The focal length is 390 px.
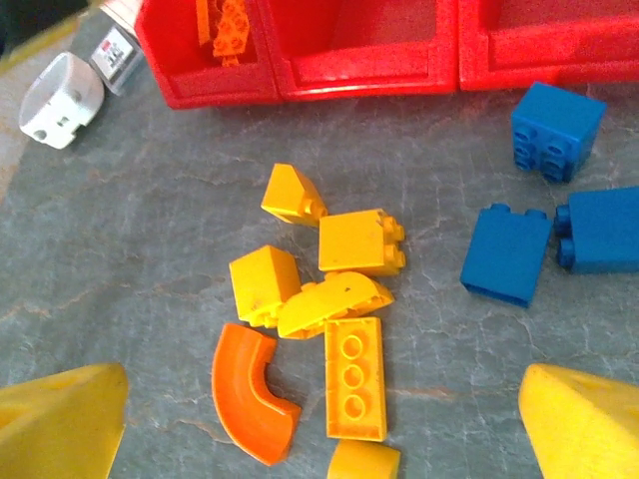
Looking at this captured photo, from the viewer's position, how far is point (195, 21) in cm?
33.5

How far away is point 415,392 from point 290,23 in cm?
24.2

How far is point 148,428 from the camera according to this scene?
0.287m

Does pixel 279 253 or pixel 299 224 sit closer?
pixel 279 253

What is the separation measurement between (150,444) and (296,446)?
0.404ft

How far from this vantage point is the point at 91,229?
1.267ft

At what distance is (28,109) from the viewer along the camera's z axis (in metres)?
0.433

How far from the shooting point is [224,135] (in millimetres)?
335

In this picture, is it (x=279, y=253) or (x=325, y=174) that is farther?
(x=325, y=174)

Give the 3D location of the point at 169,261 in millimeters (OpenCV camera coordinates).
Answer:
(-128, 21, 324)

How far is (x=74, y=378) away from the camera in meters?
0.081

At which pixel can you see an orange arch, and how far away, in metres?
[255, 394], 0.233 metres

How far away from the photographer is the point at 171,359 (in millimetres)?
295

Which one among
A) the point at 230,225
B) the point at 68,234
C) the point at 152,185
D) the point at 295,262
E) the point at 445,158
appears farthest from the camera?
the point at 68,234

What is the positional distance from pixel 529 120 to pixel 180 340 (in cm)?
27.0

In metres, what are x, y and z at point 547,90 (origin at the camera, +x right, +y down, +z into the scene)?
(0.102, -0.066, 0.176)

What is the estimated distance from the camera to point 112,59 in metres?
0.438

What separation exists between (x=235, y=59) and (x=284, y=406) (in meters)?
0.257
